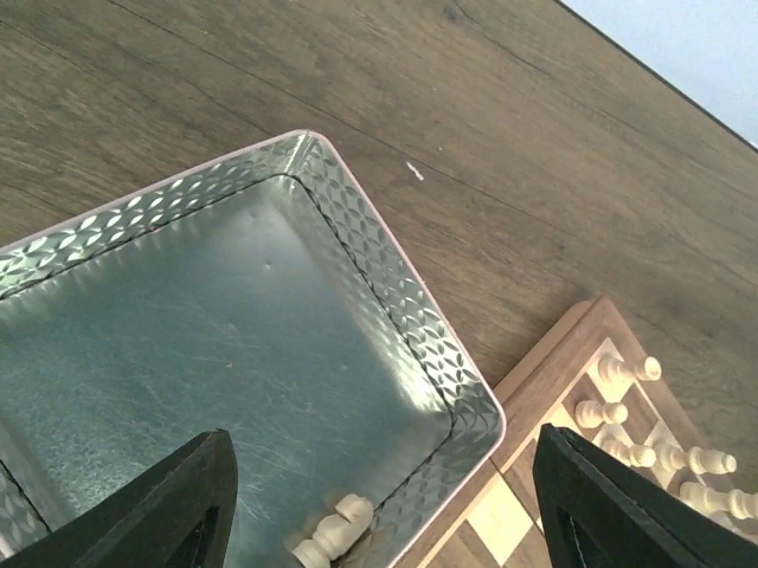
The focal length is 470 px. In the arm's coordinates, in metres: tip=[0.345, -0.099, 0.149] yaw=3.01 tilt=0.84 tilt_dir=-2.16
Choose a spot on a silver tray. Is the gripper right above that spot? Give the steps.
Silver tray: pixel (241, 296)
Where the gripper would land: (257, 442)
Error right in the picture ≈ -0.012 m
Error up in the picture ≈ 0.068 m
Picture right, in the arm's axes = (cos(yaw), sin(yaw)) = (cos(3.01), sin(3.01)) = (-0.991, 0.131)
Picture up, in the arm's axes = (-sin(yaw), cos(yaw)) = (-0.131, -0.991)
Move = error right * picture right + error up * picture up = -0.012 * (-0.991, 0.131) + 0.068 * (-0.131, -0.991) = (0.003, -0.069) m
Target = tip + move = (0.345, -0.099) + (0.003, -0.069) = (0.348, -0.168) m
Distance to move = sqrt(0.003^2 + (-0.069)^2) = 0.069 m
Lined up (within 0.02 m)? 0.069 >= 0.02, so no
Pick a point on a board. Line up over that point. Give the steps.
Board: pixel (557, 378)
Where the gripper would land: (257, 442)
Error right in the picture ≈ 0.165 m
Error up in the picture ≈ 0.032 m
Picture right, in the arm's axes = (cos(yaw), sin(yaw)) = (cos(3.01), sin(3.01)) = (-0.991, 0.131)
Picture up, in the arm's axes = (-sin(yaw), cos(yaw)) = (-0.131, -0.991)
Move = error right * picture right + error up * picture up = 0.165 * (-0.991, 0.131) + 0.032 * (-0.131, -0.991) = (-0.168, -0.010) m
Target = tip + move = (0.345, -0.099) + (-0.168, -0.010) = (0.177, -0.109) m
Distance to move = sqrt((-0.168)^2 + (-0.010)^2) = 0.168 m
Lined up already (within 0.02 m)? 0.168 >= 0.02, so no
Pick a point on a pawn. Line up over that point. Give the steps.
Pawn: pixel (590, 413)
Where the gripper would land: (257, 442)
Error right in the picture ≈ 0.178 m
Error up in the picture ≈ 0.011 m
Picture right, in the arm's axes = (cos(yaw), sin(yaw)) = (cos(3.01), sin(3.01)) = (-0.991, 0.131)
Picture up, in the arm's axes = (-sin(yaw), cos(yaw)) = (-0.131, -0.991)
Move = error right * picture right + error up * picture up = 0.178 * (-0.991, 0.131) + 0.011 * (-0.131, -0.991) = (-0.178, 0.012) m
Target = tip + move = (0.345, -0.099) + (-0.178, 0.012) = (0.167, -0.087) m
Distance to move = sqrt((-0.178)^2 + 0.012^2) = 0.178 m
Lined up already (within 0.02 m)? 0.178 >= 0.02, so no
